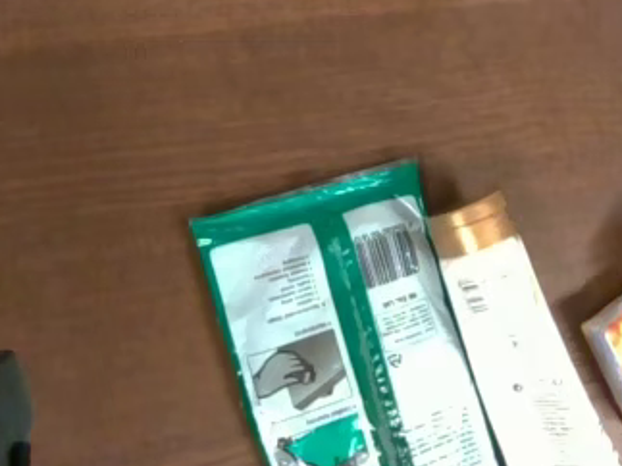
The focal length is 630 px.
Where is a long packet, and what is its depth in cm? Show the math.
Location: (320, 264)
Edge pixels: (242, 391), (456, 332)
Size in pixels = √((456 - 242)² + (391 - 332)²) = 222 px
Real size ≈ 12.8 cm
Distance = focal length · real size / size in pixels = 630 · 12.8 / 222 = 36.3 cm
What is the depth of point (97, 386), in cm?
34.5
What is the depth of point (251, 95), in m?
0.390
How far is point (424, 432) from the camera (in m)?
0.361
